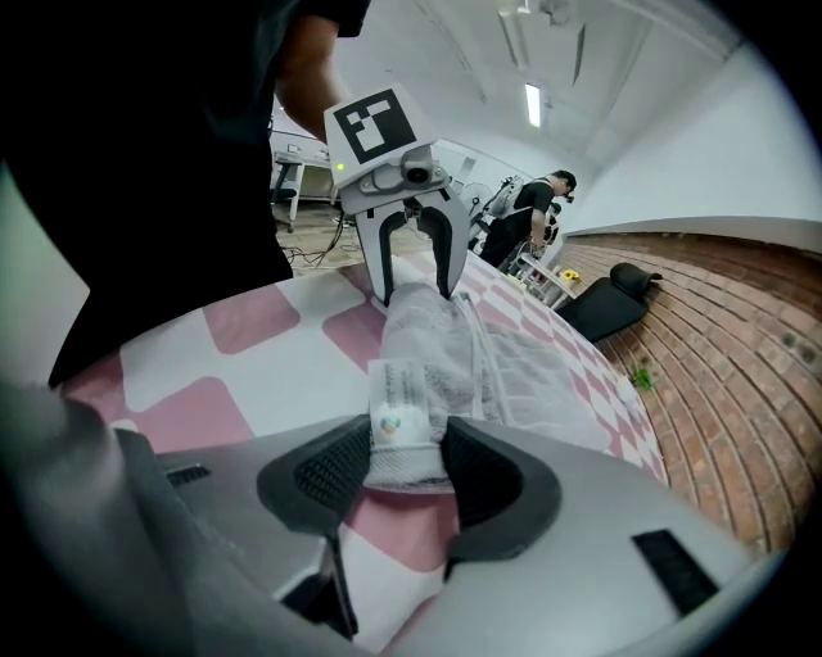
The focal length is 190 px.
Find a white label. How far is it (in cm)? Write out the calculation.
Pixel: (401, 422)
Opposite edges: (371, 405), (426, 400)
Apparent size = sqrt((426 - 371)^2 + (405 - 400)^2) = 55 px
True size ≈ 3.3 cm
Distance from the camera = focal length * true size / apparent size = 190 * 3.3 / 55 = 11.4 cm
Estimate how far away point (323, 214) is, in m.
2.464
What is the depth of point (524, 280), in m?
1.502
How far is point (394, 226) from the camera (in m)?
0.181
